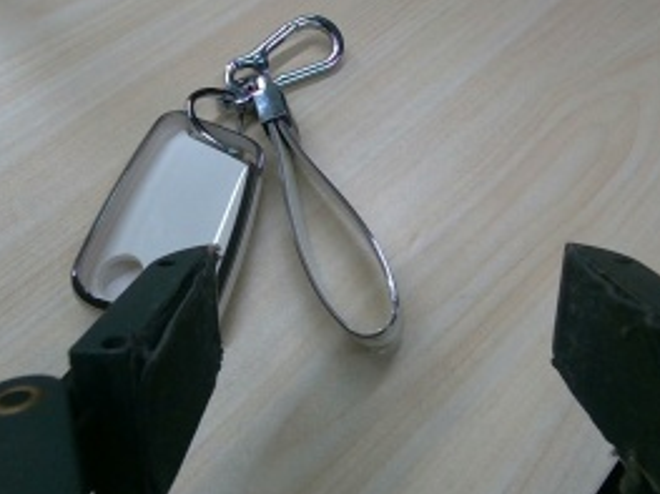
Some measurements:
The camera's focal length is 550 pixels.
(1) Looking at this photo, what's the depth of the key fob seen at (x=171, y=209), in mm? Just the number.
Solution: 156
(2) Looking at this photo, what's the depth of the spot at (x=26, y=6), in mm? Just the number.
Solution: 207
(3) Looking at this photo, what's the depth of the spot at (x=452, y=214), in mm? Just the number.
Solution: 172
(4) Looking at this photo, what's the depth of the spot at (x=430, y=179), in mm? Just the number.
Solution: 177
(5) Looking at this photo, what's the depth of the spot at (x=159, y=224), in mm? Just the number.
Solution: 154
